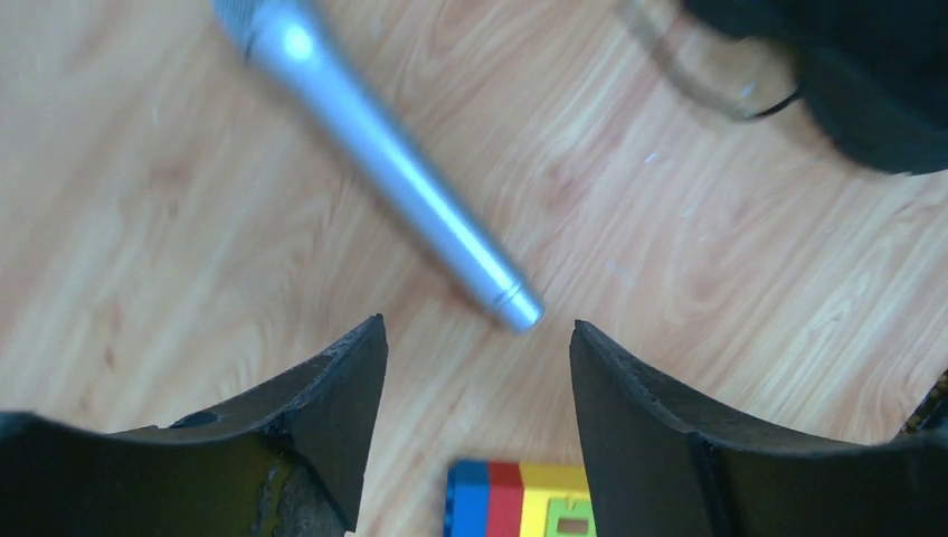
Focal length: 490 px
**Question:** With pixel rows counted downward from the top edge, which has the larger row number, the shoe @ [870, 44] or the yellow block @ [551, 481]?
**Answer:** the yellow block

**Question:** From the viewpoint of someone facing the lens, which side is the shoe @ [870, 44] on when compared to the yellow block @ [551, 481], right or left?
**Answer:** left

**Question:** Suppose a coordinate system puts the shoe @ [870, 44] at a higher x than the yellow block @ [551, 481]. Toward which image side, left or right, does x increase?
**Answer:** right

